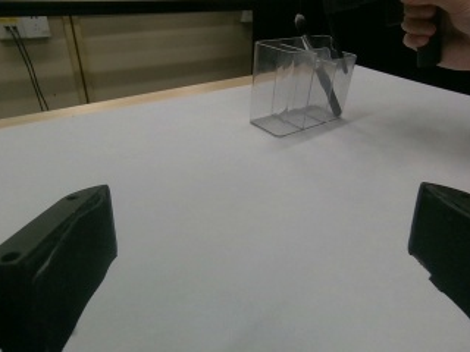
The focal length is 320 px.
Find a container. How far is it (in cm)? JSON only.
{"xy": [287, 88], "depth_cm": 35.4}
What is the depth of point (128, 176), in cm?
30.1
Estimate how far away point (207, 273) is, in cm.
21.0
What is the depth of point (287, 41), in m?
0.401
